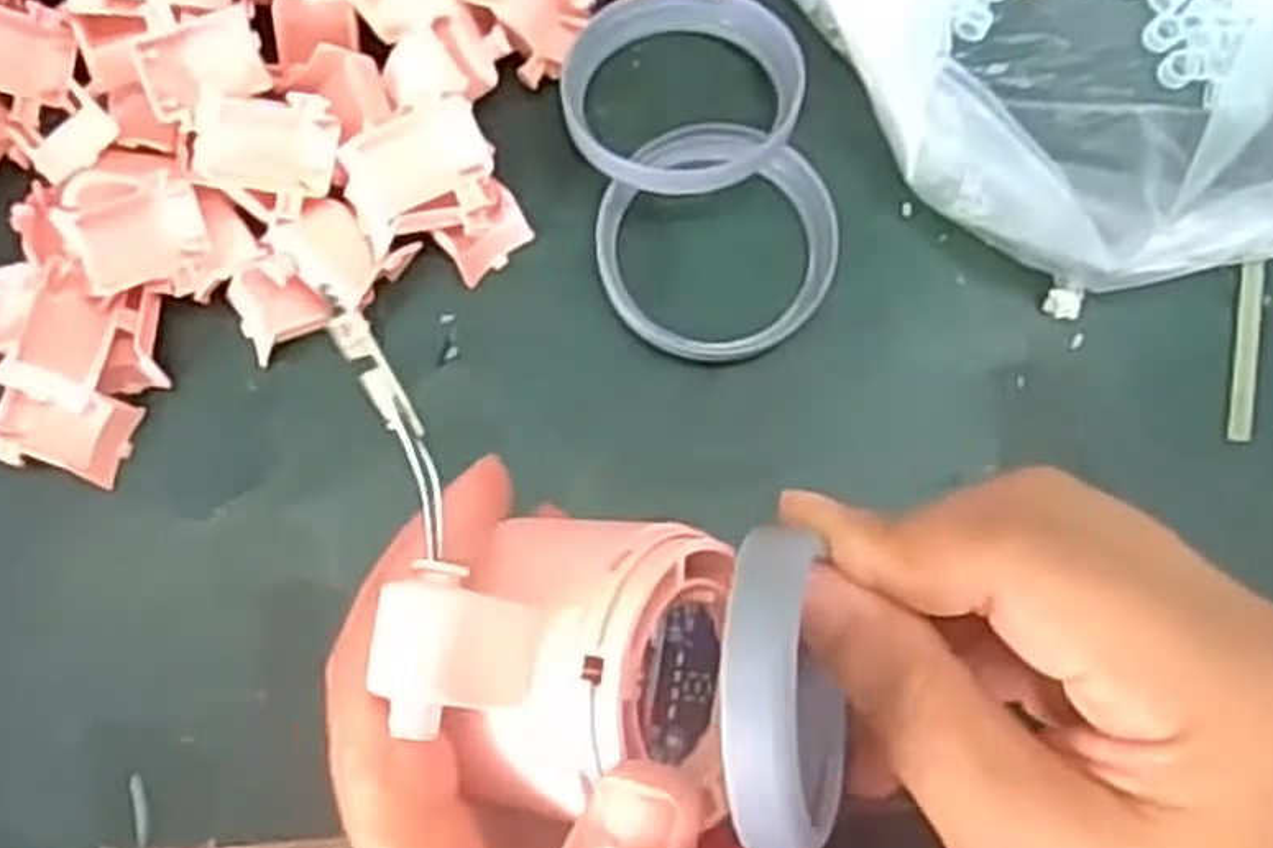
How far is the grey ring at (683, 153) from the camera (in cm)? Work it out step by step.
Edges: (595, 241), (840, 241)
Actual size ≈ 6.1 cm
Size in pixels = 840 - 595 = 245 px
Focal length ≈ 1270 px
Depth = focal length · actual size / size in pixels = 1270 · 6.1 / 245 = 31.6 cm
